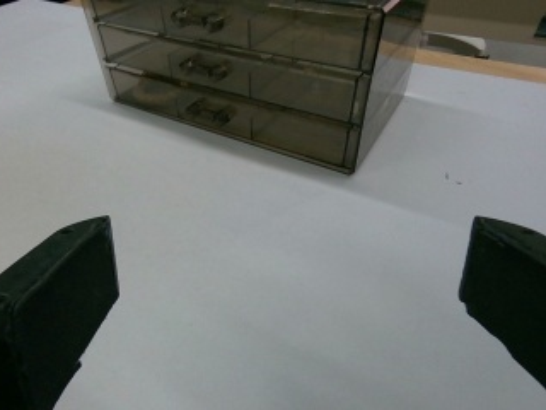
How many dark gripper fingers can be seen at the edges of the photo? Two
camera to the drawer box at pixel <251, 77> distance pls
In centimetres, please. roughly 24.8 cm
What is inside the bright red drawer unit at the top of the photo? The drawer unit isn't bright red; it is a see-through smoky brown.
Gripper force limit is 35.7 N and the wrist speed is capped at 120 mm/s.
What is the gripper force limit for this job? 35.7 N
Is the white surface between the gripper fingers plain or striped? Plain
